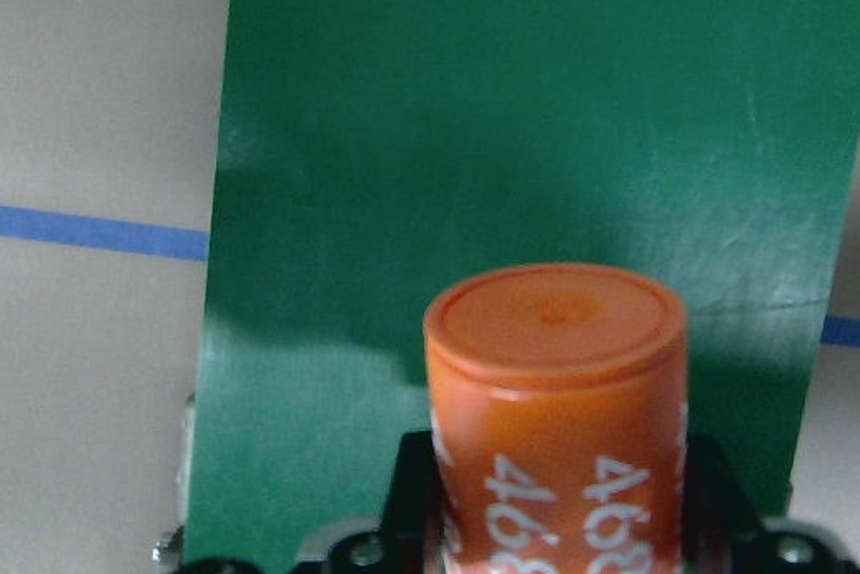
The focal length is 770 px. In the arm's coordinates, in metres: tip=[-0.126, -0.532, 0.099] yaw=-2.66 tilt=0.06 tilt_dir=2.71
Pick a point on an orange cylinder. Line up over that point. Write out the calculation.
Orange cylinder: at (559, 358)
Spot straight below the gripper: (566, 470)
Error right in the image ≈ -0.005 m
Error up in the image ≈ 0.036 m
Image right, in the arm's axes = (cos(yaw), sin(yaw)) = (cos(-2.66), sin(-2.66)) = (-0.886, -0.463)
Image up, in the arm's axes = (-sin(yaw), cos(yaw)) = (0.463, -0.886)
Move = error right × image right + error up × image up = -0.005 × (-0.886, -0.463) + 0.036 × (0.463, -0.886) = (0.021, -0.030) m
Goal = tip + move = (-0.126, -0.532) + (0.021, -0.030) = (-0.105, -0.562) m
Distance to move = √(0.021² + (-0.030)²) = 0.037 m
Lined up to begin with (within 0.02 m)? 0.037 ≥ 0.02, so no
